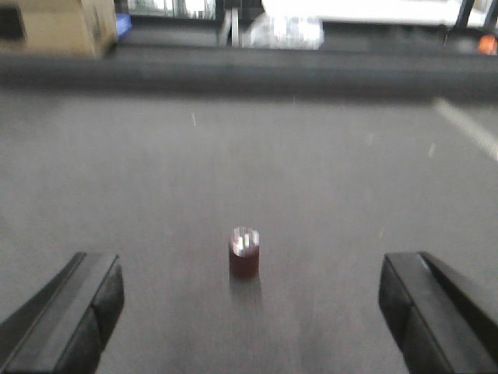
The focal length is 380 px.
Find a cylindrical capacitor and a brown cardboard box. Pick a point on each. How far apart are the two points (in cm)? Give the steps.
Cylindrical capacitor: pixel (244, 239), depth ≈ 37.8 cm
Brown cardboard box: pixel (73, 27), depth ≈ 74.8 cm
Gap across the image ≈ 48.2 cm
Depth gap = 74.8 - 37.8 = 37.0 cm
Total distance = √(gap across the image² + depth gap²) = √(48.2² + 37.0²) = 60.8 cm
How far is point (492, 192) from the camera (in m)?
0.540
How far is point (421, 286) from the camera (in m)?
0.096
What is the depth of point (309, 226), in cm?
46.3
